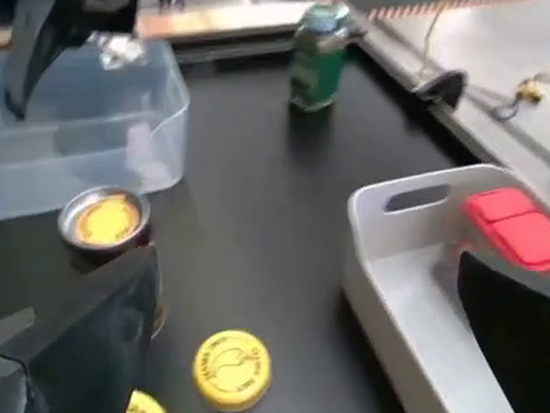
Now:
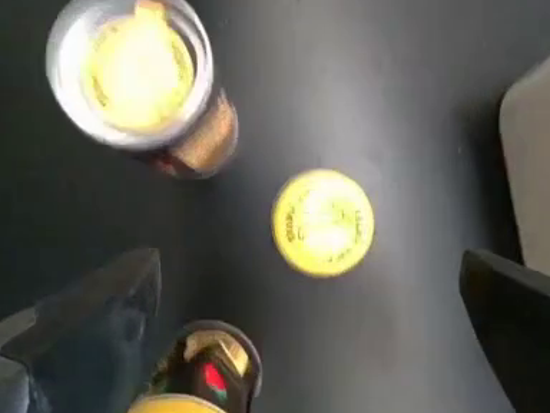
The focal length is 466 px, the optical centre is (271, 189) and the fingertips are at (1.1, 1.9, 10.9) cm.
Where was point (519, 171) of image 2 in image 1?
[366, 318]
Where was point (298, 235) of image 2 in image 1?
[211, 372]
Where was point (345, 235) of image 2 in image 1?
[248, 369]
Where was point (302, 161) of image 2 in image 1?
[214, 323]
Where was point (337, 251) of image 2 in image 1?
[243, 381]
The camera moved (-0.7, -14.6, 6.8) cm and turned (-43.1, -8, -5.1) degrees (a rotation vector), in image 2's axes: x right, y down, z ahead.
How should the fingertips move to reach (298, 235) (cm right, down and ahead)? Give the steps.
Match in image 1: (211, 372)
Lens distortion: small
With the camera's turn undone = (211, 372) rotated by (43.1, 8, 5.1) degrees = (280, 1)
Disparity in y = 1 - 235 = -234 px
Pixels from centre = 1 - 189 = -188 px
Depth = (focal length * move down - pixels from centre * move ahead) / disparity = (466 * (-14.6) - (-188) * 6.8) / (-234) = (-6803.6 - (-1278.4)) / (-234) = -5525.2 / (-234) = 23.6 cm
Right of the camera = (x - centre x) * depth / focal length = (298 - 271) * 23.6 / 466 = 1.4 cm
Down from the camera = (y - centre y) * depth / focal length = (235 - 189) * 23.6 / 466 = 2.3 cm
Offset = (right, down, depth) - fingertips = (1.4, 2.3, 23.6) - (1.1, 1.9, 10.9) = (0.3, 0.4, 12.7) cm
Would closing now pinch that exact spot? no
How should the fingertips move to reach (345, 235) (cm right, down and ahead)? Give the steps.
Match in image 1: (248, 369)
Lens distortion: small
With the camera's turn undone = (248, 369) rotated by (43.1, 8, 5.1) degrees = (317, 1)
Disparity in y = 1 - 235 = -234 px
Pixels from centre = 1 - 189 = -188 px
Depth = (focal length * move down - pixels from centre * move ahead) / disparity = (466 * (-14.6) - (-188) * 6.8) / (-234) = (-6803.6 - (-1278.4)) / (-234) = -5525.2 / (-234) = 23.6 cm
Right of the camera = (x - centre x) * depth / focal length = (345 - 271) * 23.6 / 466 = 3.7 cm
Down from the camera = (y - centre y) * depth / focal length = (235 - 189) * 23.6 / 466 = 2.3 cm
Offset = (right, down, depth) - fingertips = (3.7, 2.3, 23.6) - (1.1, 1.9, 10.9) = (2.6, 0.4, 12.7) cm
Would closing now pinch that exact spot? no
